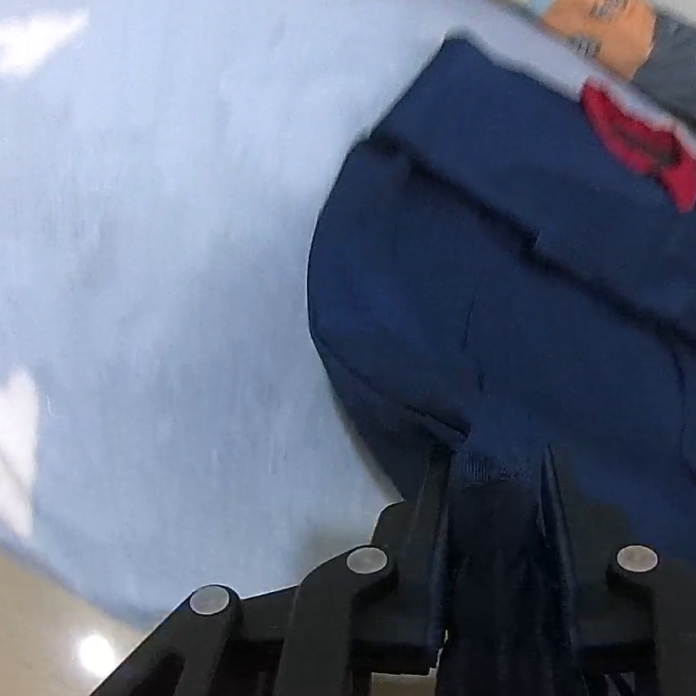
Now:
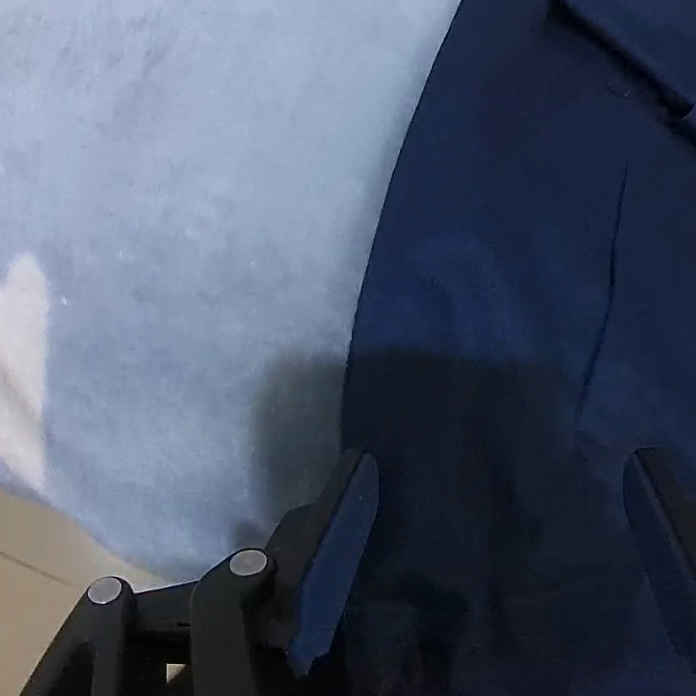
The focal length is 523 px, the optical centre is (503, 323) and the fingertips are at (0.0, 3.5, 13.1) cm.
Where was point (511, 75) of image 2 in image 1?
[370, 234]
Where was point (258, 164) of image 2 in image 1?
[180, 309]
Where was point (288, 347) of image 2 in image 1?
[203, 442]
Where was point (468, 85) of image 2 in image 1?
[334, 246]
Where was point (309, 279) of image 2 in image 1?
[216, 393]
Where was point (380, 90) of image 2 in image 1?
[271, 254]
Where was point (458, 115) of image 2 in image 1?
[326, 270]
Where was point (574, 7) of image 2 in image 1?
[431, 164]
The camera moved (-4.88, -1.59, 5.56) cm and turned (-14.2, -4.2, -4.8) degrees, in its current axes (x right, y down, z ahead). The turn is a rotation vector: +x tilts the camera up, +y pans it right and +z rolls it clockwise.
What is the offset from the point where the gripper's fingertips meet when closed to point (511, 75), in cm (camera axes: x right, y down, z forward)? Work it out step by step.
Same point in image 1: (370, 234)
Lens distortion: significant, but it mostly cancels in the depth
Without the rotation = (370, 234) rotated by (14.2, 4.2, 4.8) degrees = (415, 84)
Disparity in x = 415 - 511 = -96 px
Pixels from centre = 415 - 503 = -88 px
Depth = (focal length · move right - pixels from centre · move ahead) / disparity = (523 · (-4.88) - (-88) · 5.56) / (-96) = (-2552.24 - (-489.28)) / (-96) = -2062.96 / (-96) = 21.5 cm
Right of the camera ≈ 0.4 cm
Down from the camera ≈ -11.1 cm
Offset = (right, down, depth) - fingertips = (0.4, -11.1, 21.5) - (0.0, 3.5, 13.1) = (0.4, -14.6, 8.4) cm
Would closing now pinch that exact spot? no
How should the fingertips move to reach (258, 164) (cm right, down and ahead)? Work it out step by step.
Same point in image 1: (180, 309)
Lens distortion: too large to triangulate
Depth ≈ 14.9 cm
Right of the camera ≈ -7.9 cm
Down from the camera ≈ -5.1 cm
Offset = (right, down, depth) - fingertips = (-7.9, -5.1, 14.9) - (0.0, 3.5, 13.1) = (-7.9, -8.6, 1.8) cm
Would closing now pinch that exact spot? no
